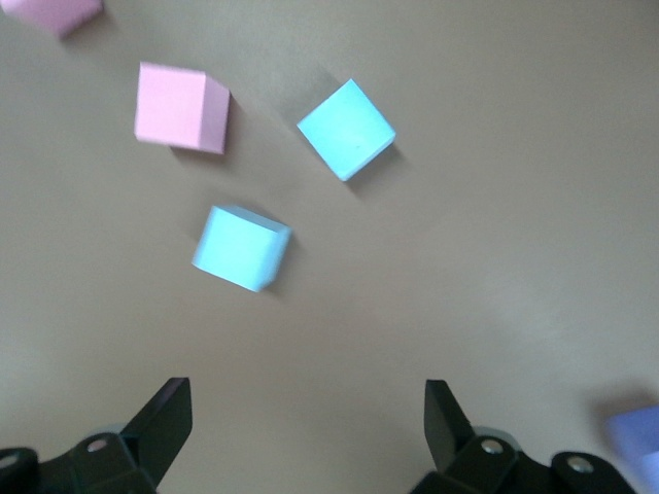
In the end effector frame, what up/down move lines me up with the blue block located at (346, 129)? Just 15 cm up.
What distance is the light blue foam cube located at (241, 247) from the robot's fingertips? Distance is 22 cm.
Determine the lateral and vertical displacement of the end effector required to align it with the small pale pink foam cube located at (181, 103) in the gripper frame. You'd go 12 cm to the left and 17 cm up.
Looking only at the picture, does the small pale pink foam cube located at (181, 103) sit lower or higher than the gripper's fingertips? The small pale pink foam cube located at (181, 103) is higher in the picture.
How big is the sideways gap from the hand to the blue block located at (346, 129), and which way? Roughly 2 cm to the right for the blue block located at (346, 129).
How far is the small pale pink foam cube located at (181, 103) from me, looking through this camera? I'd say 35 cm.
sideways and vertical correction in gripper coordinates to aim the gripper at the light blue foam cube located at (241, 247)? Aligning the claw with the light blue foam cube located at (241, 247) in the gripper's own frame takes 7 cm to the left and 5 cm up.
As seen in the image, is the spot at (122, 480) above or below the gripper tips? In the image, the spot at (122, 480) is below the gripper tips.
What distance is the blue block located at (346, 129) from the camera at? Somewhere near 34 cm.
